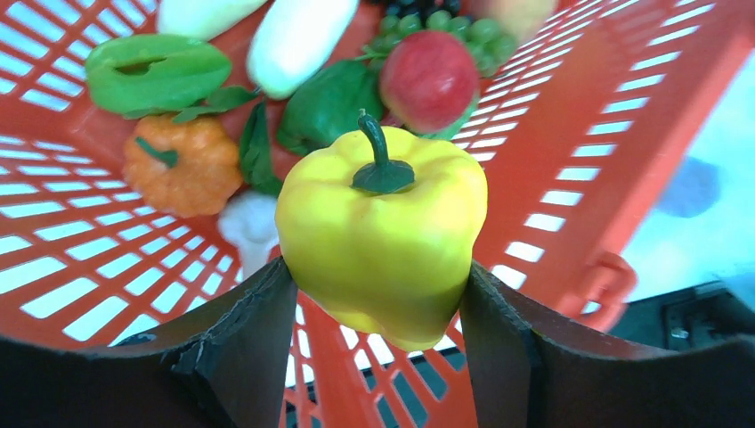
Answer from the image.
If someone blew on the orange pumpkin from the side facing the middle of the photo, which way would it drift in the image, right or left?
left
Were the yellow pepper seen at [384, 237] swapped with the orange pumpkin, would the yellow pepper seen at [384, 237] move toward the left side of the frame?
yes
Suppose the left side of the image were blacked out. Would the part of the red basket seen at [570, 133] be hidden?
no
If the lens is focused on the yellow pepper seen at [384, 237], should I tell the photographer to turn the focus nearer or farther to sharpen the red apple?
farther
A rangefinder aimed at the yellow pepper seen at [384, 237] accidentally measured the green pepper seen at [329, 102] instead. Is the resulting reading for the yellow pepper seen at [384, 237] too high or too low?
too high
